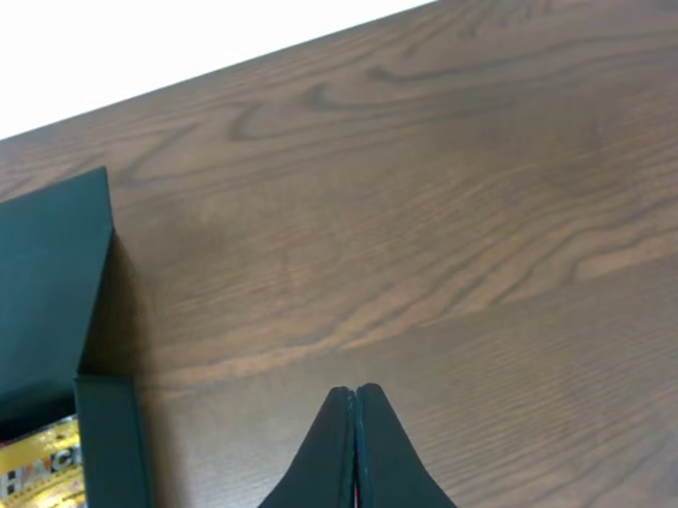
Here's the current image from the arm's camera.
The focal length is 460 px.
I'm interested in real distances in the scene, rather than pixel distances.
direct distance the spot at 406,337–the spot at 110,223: 0.33 meters
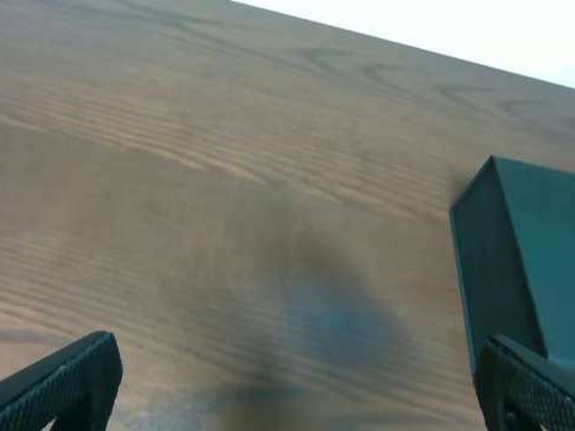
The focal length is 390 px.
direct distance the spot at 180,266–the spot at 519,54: 0.61 meters
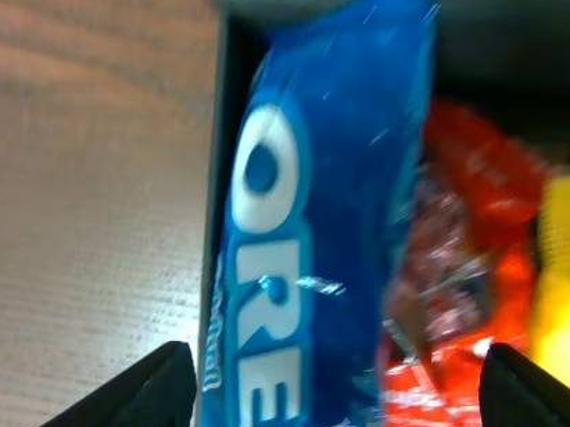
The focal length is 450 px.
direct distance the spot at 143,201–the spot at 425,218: 0.12 meters
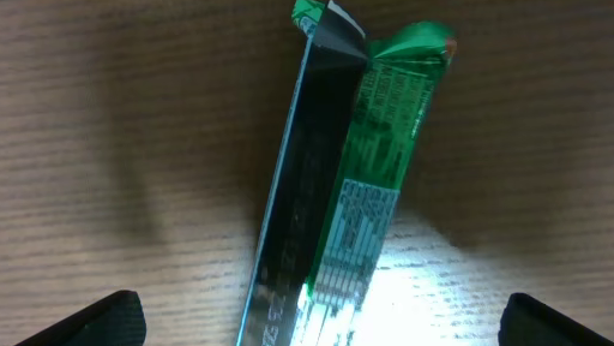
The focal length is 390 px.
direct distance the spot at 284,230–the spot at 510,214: 0.06 meters
